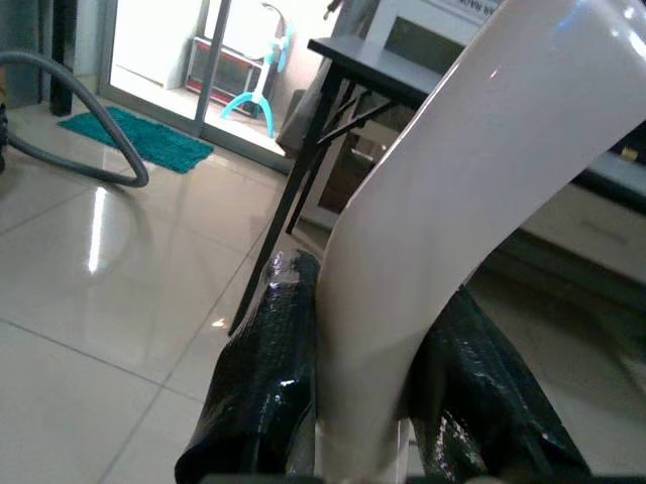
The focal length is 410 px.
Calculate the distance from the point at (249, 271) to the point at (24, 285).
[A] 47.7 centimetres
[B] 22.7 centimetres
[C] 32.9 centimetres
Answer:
[A]
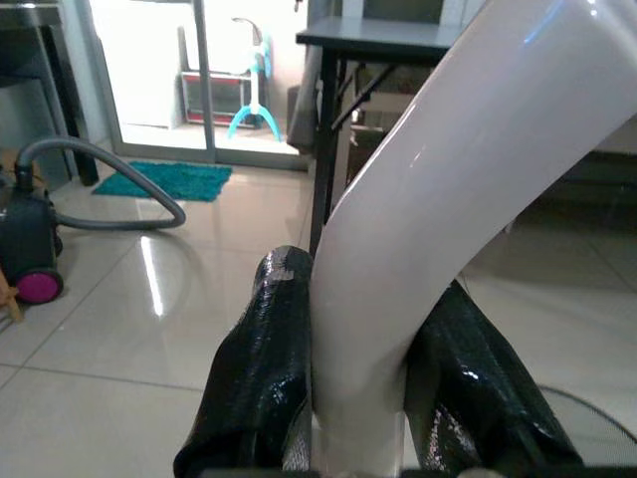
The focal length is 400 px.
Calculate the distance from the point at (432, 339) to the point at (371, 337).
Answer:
1.0 centimetres
